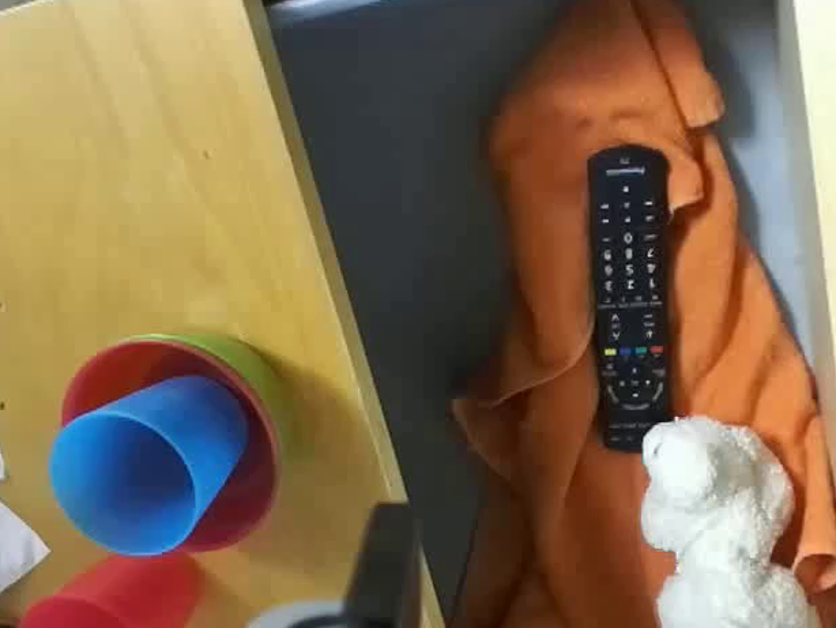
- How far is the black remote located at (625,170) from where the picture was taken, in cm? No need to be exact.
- 65 centimetres, roughly.
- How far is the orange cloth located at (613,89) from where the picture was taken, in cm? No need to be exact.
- 63 centimetres, roughly.
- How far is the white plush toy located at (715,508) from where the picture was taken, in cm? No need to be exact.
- 66 centimetres, roughly.
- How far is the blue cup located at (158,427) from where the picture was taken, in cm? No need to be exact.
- 46 centimetres, roughly.
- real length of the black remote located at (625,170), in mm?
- around 209 millimetres
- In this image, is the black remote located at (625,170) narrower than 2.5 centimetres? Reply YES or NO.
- NO.
